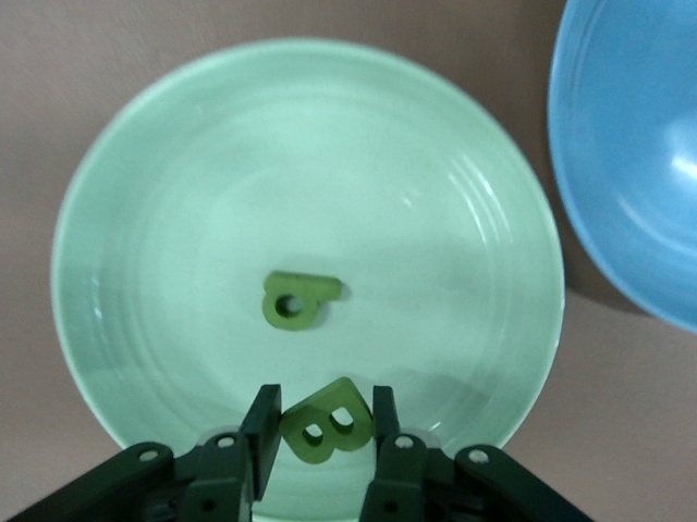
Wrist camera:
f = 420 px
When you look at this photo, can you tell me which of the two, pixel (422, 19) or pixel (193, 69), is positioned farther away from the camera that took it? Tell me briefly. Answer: It's pixel (422, 19).
